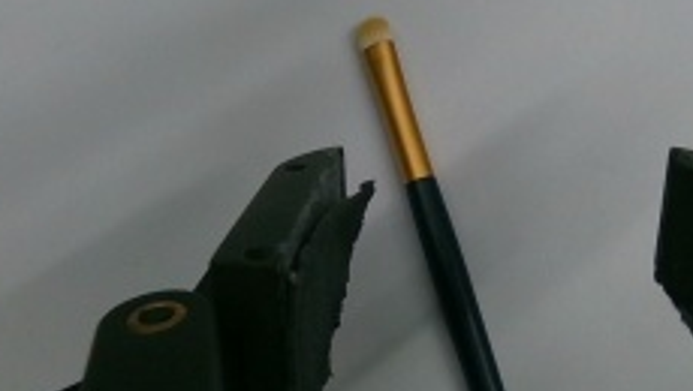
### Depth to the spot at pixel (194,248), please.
That's 153 mm.

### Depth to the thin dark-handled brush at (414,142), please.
That's 153 mm.

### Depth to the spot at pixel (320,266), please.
That's 87 mm.

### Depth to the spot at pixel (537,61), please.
That's 160 mm.

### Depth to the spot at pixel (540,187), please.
That's 153 mm.

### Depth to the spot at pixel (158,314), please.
That's 73 mm.

